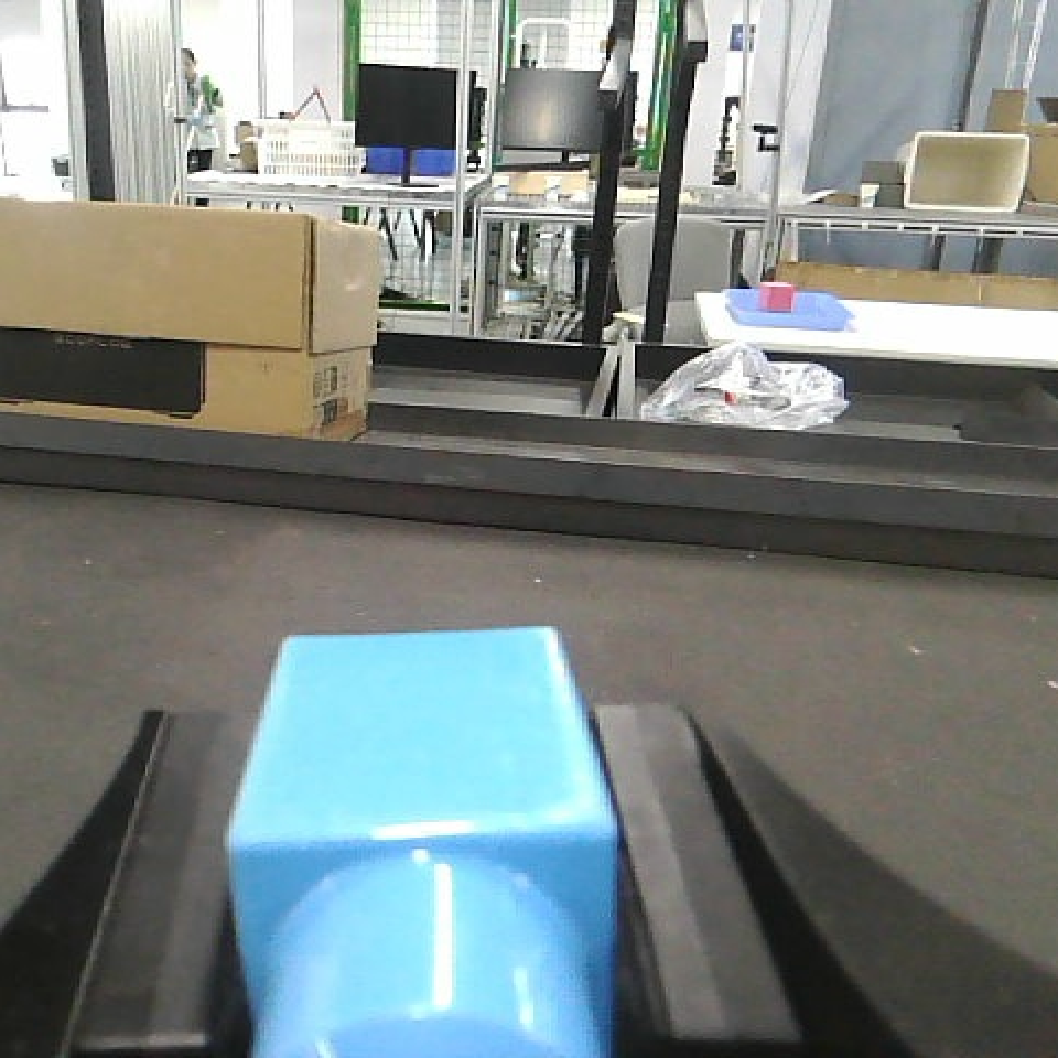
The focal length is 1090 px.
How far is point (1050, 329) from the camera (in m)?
2.107
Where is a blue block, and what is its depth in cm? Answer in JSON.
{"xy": [424, 827], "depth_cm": 8.6}
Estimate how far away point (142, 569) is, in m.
0.936
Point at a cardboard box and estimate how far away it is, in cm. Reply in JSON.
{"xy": [256, 391], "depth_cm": 106.7}
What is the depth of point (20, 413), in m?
1.092
